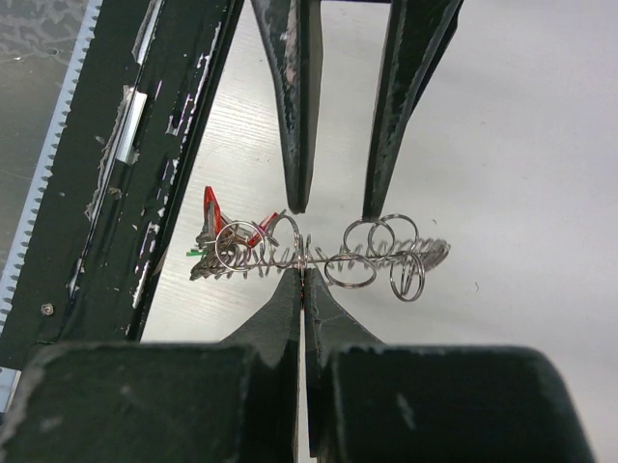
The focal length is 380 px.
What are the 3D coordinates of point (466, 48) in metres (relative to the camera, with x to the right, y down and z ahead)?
(0.164, -0.191, 0.387)

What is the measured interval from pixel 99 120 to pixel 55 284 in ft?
0.531

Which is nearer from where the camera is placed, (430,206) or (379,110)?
(379,110)

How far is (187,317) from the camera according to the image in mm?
364

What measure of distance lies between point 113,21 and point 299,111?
1.208 ft

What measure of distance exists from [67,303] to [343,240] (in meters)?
0.270

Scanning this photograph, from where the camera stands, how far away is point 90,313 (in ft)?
1.167

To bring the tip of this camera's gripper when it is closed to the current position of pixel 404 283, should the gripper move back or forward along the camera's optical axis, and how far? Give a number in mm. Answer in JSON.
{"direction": "forward", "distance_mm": 227}

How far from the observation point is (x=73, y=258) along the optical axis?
0.355 metres

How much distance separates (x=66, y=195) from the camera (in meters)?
0.356

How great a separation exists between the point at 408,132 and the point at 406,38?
312 mm

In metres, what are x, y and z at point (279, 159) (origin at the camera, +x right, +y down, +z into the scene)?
(-0.029, -0.072, 0.373)

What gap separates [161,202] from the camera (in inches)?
14.34

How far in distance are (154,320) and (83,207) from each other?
0.127 m

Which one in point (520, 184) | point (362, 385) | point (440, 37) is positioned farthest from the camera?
point (520, 184)

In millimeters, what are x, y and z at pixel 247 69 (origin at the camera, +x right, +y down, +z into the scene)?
(-61, -162, 374)

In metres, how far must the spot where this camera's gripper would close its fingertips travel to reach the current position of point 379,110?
0.075

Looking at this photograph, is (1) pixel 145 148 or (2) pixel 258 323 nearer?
(2) pixel 258 323

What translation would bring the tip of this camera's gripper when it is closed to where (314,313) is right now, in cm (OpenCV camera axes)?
(0.3, 0.4, -5.2)

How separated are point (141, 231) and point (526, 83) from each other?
1.377 ft

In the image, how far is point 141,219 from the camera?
14.25 inches

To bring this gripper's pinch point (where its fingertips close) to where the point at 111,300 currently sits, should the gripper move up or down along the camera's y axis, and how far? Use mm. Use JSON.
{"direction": "down", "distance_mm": 48}

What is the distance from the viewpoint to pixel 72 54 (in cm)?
36.0

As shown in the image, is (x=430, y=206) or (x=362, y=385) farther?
(x=430, y=206)

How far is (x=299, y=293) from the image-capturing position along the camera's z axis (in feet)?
0.373

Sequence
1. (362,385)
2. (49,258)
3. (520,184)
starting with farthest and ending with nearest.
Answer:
(520,184) > (49,258) > (362,385)

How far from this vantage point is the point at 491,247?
15.08 inches
